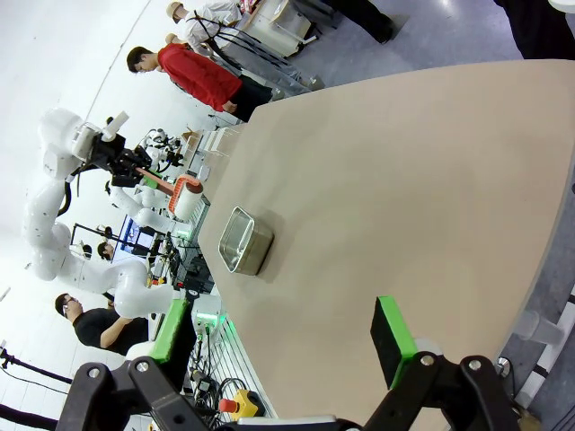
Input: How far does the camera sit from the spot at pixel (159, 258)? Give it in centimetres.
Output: about 275.1 centimetres
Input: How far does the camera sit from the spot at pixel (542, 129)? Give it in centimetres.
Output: about 25.9 centimetres
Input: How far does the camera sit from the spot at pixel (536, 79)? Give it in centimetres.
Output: about 27.3 centimetres
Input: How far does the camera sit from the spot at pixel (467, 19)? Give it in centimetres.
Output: about 153.2 centimetres
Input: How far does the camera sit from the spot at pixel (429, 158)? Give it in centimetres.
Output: about 39.6 centimetres
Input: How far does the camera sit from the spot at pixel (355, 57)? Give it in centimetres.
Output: about 264.3 centimetres
